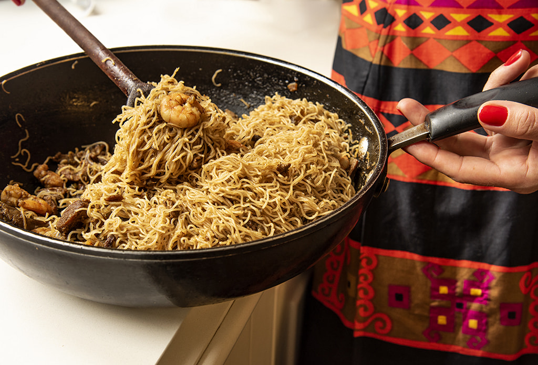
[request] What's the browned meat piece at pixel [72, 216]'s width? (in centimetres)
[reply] 1.5 cm
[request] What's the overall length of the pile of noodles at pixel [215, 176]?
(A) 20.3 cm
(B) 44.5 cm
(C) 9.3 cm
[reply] (A) 20.3 cm
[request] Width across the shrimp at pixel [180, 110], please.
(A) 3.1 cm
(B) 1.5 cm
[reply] (A) 3.1 cm
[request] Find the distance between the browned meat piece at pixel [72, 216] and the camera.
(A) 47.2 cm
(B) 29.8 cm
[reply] (A) 47.2 cm
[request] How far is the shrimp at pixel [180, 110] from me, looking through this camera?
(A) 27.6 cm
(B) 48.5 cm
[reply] (B) 48.5 cm
